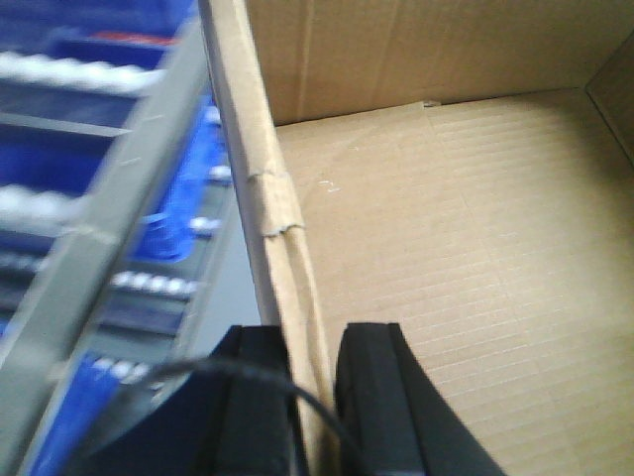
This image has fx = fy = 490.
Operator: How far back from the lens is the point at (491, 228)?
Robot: 32.6 centimeters.
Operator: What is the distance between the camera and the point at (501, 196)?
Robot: 33.1 centimeters.
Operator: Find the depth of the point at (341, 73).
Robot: 32.2 centimeters.
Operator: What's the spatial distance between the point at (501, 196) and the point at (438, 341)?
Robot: 11.1 centimeters.
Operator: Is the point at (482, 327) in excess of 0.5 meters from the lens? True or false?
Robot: False.
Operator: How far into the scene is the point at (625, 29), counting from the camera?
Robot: 34.6 centimeters.
